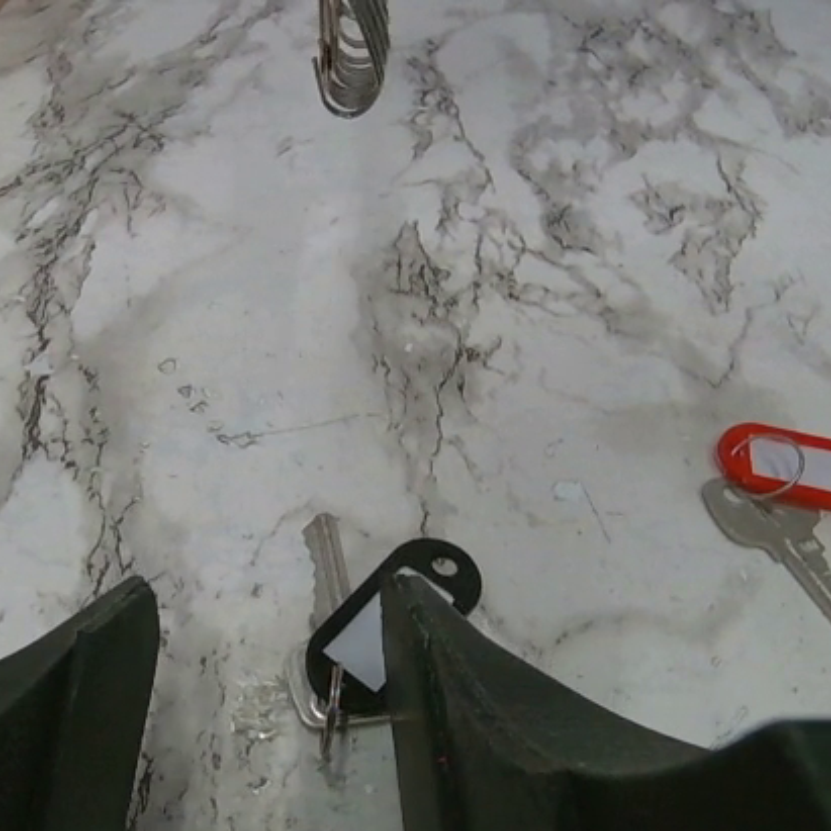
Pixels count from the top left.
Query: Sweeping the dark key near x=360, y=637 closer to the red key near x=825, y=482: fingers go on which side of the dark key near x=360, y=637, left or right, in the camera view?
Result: Left
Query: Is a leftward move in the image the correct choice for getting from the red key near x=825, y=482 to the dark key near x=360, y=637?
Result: Yes
